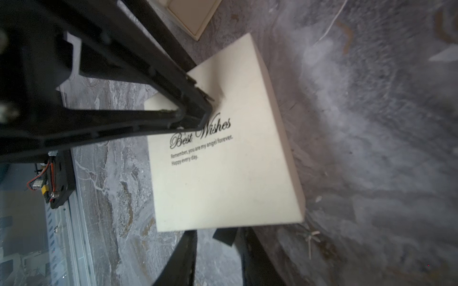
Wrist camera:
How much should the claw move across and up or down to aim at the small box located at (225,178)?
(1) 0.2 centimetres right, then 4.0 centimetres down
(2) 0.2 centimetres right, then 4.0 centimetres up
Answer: 2
